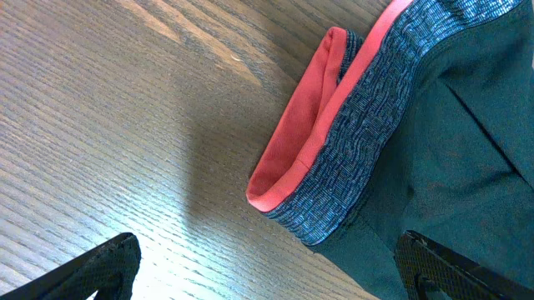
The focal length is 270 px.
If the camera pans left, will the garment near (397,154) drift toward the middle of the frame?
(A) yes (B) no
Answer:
B
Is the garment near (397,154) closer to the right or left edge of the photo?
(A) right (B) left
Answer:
A
